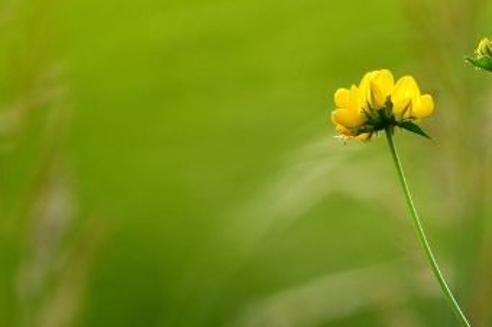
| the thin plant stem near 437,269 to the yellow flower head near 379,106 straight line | 69 millimetres |
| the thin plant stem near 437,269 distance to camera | 425 millimetres |
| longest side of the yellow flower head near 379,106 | 26 millimetres |
